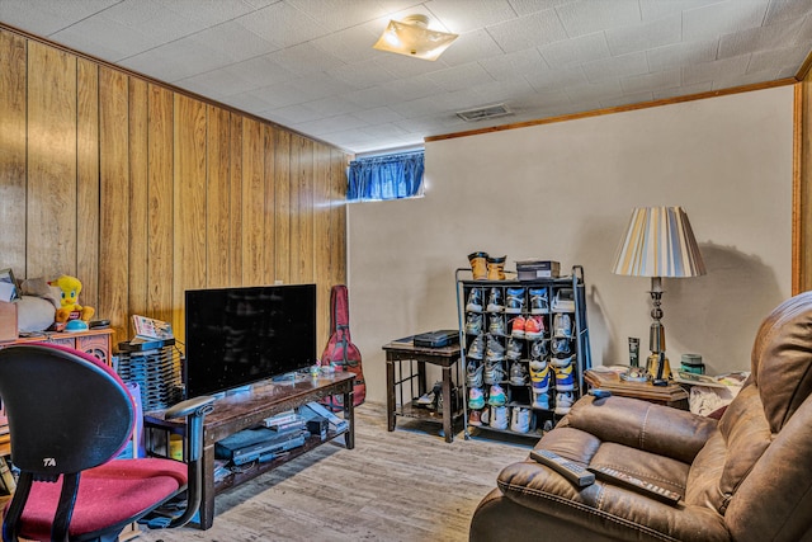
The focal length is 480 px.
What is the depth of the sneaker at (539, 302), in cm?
325.6
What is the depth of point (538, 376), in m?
3.221
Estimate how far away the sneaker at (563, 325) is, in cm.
319.1
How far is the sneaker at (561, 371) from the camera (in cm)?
315.3
